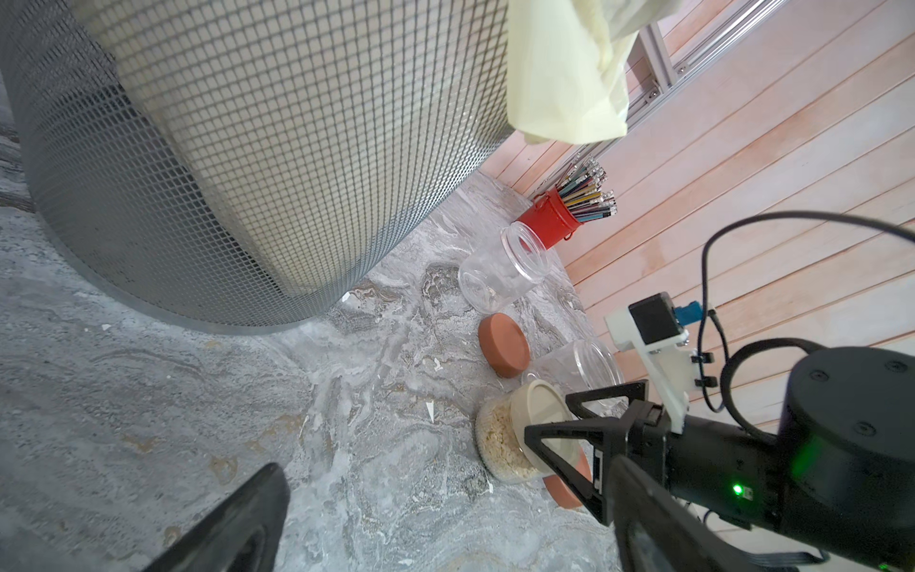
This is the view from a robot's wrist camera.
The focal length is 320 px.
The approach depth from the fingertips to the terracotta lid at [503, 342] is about 274mm.
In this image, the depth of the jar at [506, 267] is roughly 381mm.
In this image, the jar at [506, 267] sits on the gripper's right.
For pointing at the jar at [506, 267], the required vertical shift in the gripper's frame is down.
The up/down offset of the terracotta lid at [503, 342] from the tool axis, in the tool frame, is 149mm down.
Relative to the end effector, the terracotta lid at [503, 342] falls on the right.
